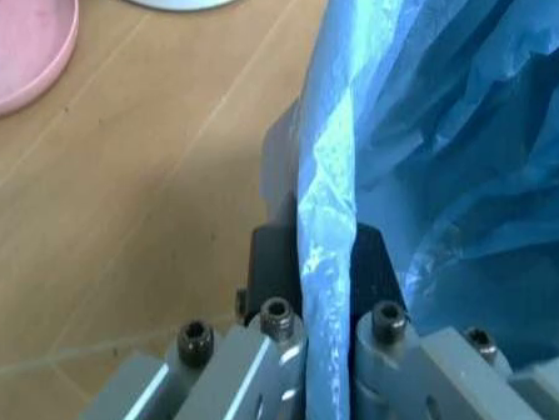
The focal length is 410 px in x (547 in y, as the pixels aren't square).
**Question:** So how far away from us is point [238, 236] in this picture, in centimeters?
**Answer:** 45.7 cm

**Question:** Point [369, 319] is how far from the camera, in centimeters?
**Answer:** 9.6 cm

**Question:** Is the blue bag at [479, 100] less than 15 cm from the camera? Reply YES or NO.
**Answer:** NO

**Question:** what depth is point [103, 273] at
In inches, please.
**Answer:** 16.5 in

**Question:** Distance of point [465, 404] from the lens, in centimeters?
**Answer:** 6.9 cm

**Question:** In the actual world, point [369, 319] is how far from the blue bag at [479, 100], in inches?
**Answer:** 5.3 in

